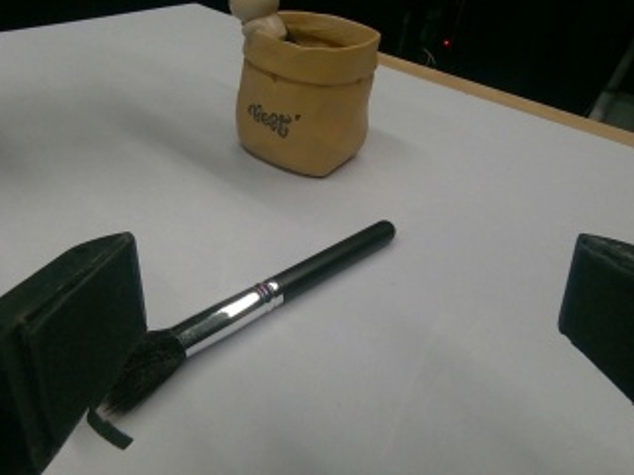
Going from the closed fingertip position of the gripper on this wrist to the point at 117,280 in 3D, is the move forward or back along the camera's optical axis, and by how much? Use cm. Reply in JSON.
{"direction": "back", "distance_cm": 4.1}

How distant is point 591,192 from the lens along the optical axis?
0.275 metres

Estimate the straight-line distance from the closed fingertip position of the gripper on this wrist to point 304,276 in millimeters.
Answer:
75

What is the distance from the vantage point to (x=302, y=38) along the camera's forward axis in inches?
10.73

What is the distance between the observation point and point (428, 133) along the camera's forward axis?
325 mm

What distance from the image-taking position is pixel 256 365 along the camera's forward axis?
0.529 ft

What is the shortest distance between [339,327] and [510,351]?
0.070m

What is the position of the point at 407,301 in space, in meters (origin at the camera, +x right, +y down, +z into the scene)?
(0.040, 0.029, 0.191)

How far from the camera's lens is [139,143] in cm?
28.3

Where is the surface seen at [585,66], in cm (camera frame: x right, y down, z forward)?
(87.5, -55.9, 139.4)

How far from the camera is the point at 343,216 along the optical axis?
23.7cm

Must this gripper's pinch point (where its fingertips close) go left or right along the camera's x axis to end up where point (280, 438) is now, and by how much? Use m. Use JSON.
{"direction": "left", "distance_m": 0.021}

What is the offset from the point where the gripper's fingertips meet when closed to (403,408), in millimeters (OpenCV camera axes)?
(22, 54, 39)

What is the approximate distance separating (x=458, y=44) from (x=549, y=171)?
169.9 cm

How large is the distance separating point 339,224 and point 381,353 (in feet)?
0.271

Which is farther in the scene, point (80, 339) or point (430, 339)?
point (430, 339)

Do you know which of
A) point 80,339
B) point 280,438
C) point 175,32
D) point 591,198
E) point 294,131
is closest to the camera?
point 80,339

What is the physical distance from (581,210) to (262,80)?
0.668 feet

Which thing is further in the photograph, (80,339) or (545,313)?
(545,313)

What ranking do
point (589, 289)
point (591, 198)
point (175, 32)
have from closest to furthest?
point (589, 289)
point (591, 198)
point (175, 32)

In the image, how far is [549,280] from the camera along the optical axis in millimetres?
209

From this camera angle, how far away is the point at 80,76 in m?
0.361

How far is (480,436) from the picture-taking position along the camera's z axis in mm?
146

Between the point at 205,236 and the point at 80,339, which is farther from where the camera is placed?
the point at 205,236

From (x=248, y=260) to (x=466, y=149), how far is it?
190mm

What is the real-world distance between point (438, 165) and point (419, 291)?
0.123m

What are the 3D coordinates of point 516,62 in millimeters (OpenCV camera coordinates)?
(719, -634, 1548)
